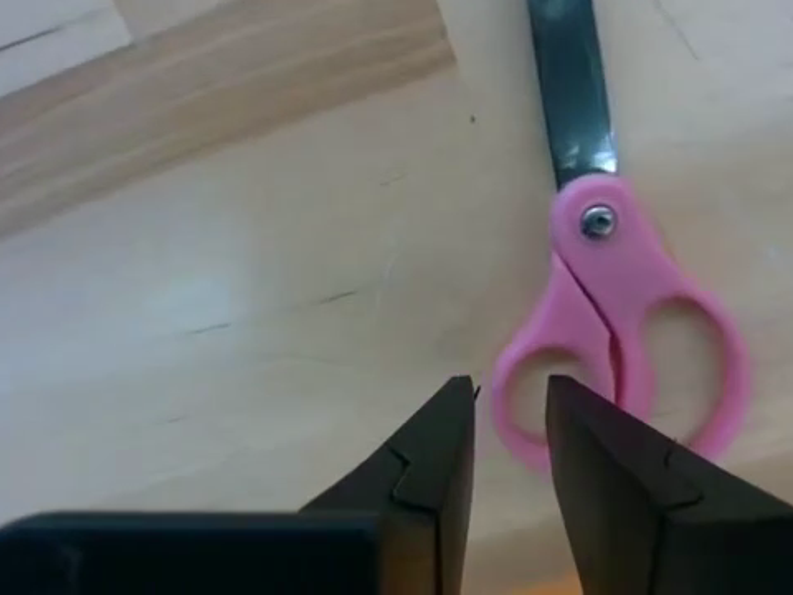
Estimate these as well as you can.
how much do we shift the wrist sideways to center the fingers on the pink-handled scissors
Right: 2.2 cm
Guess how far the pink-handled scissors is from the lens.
Roughly 11.0 cm
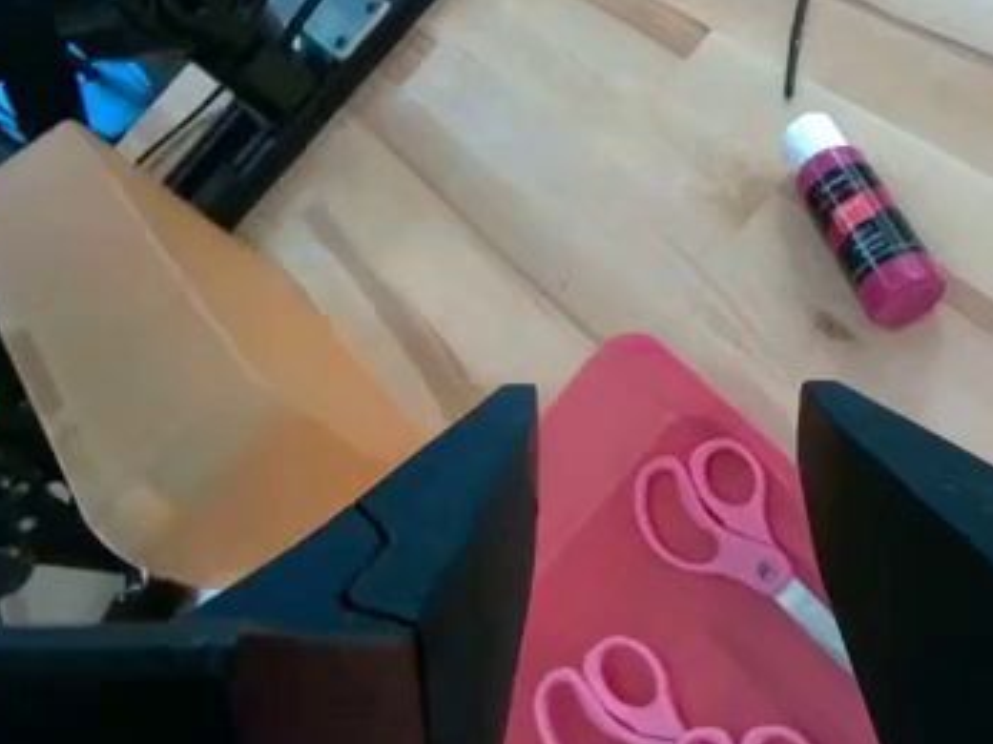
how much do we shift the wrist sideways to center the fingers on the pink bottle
Right: 10.3 cm
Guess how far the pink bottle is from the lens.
Roughly 36.1 cm
